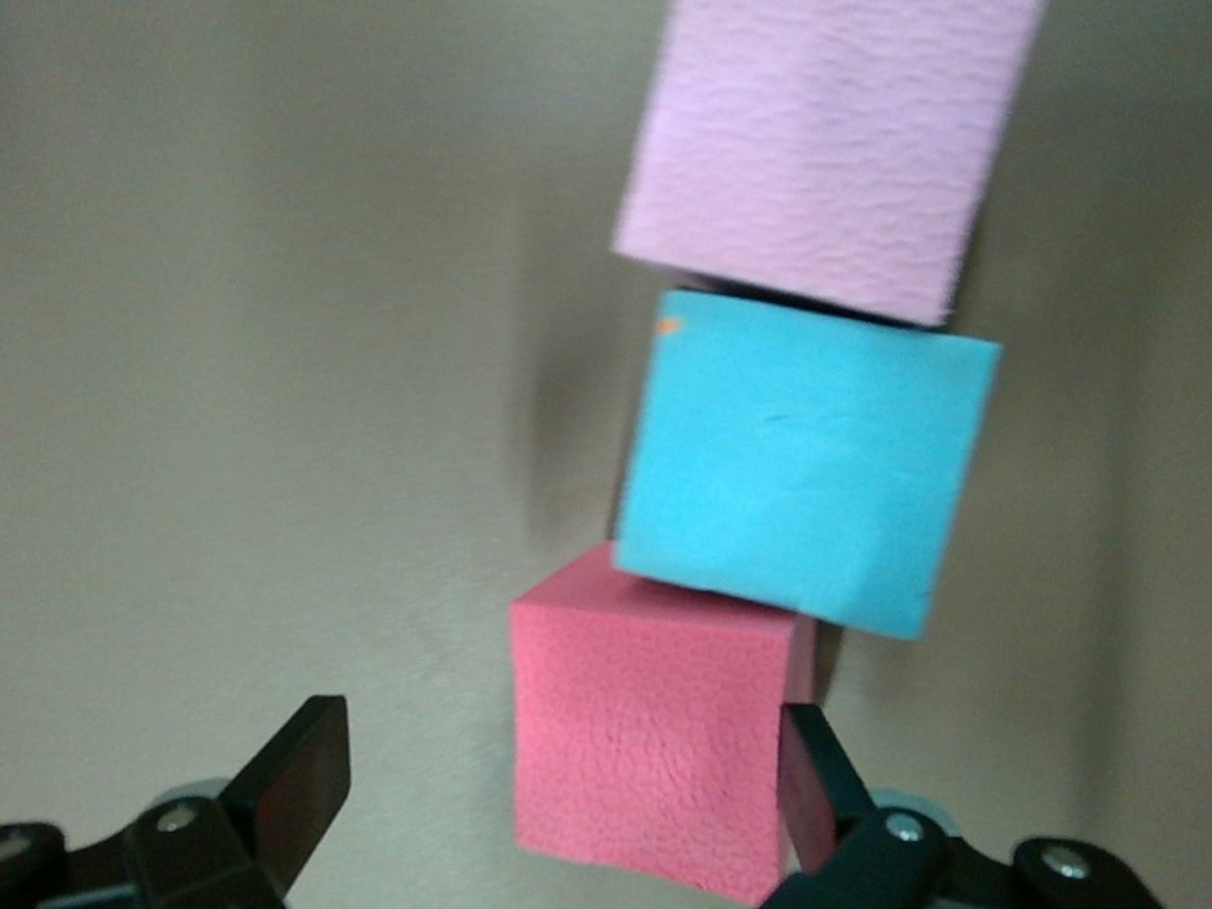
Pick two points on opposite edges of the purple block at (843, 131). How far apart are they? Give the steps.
Actual size ≈ 6.0 cm
Edge pixels: (654, 85), (988, 167)
Size in pixels = sqrt((988 - 654)^2 + (167 - 85)^2) = 344 px
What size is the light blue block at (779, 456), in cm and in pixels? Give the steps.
Actual size ≈ 6.2 cm
Edge pixels: (638, 429), (959, 492)
Size in pixels = sqrt((959 - 638)^2 + (492 - 429)^2) = 327 px
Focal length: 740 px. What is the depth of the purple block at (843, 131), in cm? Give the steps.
Depth = focal length * actual size / size in pixels = 740 * 6.0 / 344 = 12.9 cm
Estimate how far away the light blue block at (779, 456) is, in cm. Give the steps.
Depth = focal length * actual size / size in pixels = 740 * 6.2 / 327 = 14.0 cm
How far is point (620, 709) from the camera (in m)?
0.152
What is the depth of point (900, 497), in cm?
13.8
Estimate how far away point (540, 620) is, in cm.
15.2
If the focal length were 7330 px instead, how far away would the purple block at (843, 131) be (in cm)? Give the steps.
Depth = focal length * actual size / size in pixels = 7330 * 6.0 / 344 = 127.8 cm
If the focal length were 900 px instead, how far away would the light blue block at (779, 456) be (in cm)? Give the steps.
Depth = focal length * actual size / size in pixels = 900 * 6.2 / 327 = 17.1 cm
